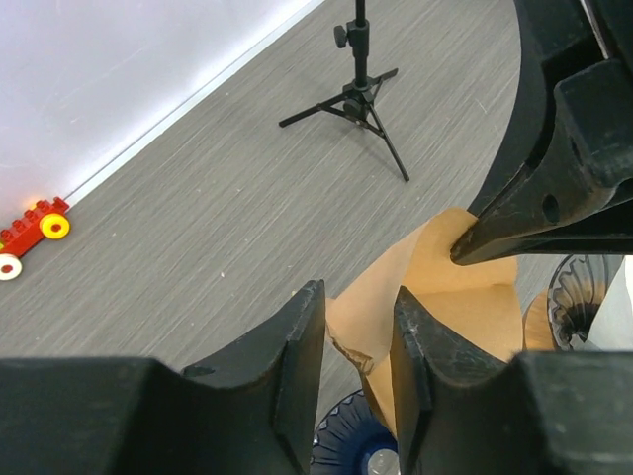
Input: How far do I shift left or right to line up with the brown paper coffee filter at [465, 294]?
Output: 2 inches to the right
